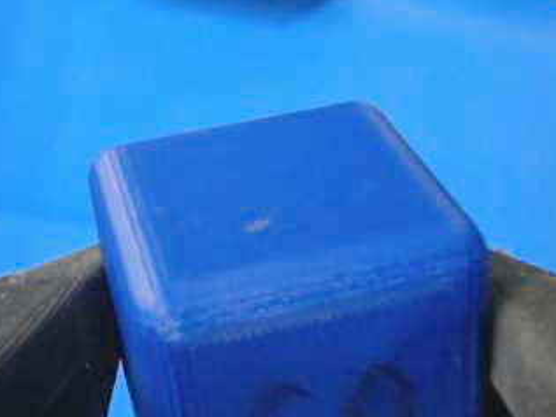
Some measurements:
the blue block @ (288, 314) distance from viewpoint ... 0.11 metres
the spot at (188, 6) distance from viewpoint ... 0.62 metres
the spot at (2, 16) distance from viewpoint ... 0.59 metres
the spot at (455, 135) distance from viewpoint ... 0.60 metres
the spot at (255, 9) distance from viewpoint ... 0.63 metres
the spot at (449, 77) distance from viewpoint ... 0.62 metres
